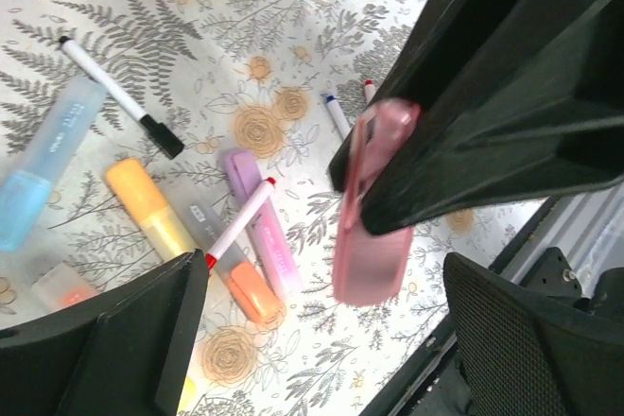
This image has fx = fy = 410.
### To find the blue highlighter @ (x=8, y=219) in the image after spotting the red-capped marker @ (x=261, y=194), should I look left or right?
Left.

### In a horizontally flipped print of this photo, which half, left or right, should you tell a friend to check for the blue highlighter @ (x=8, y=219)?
Right.

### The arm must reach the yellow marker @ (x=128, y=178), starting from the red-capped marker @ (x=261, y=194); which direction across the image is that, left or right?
Left.

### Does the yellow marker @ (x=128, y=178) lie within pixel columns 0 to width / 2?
Yes.

